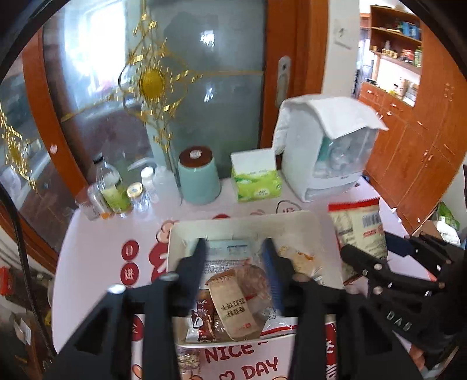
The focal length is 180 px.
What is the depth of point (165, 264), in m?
0.375
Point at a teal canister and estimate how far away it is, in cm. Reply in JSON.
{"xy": [198, 178], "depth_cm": 43.7}
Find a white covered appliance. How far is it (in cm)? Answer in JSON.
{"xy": [324, 152], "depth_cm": 40.1}
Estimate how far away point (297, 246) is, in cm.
40.2
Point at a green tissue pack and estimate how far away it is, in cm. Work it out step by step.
Location: (255, 181)
Opposite edges: (252, 150), (259, 199)
Apparent size = √((259 - 252)² + (199 - 150)²) = 49 px
Real size ≈ 13.8 cm
Depth = focal length · real size / apparent size = 180 · 13.8 / 49 = 50.7 cm
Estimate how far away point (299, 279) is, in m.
0.075
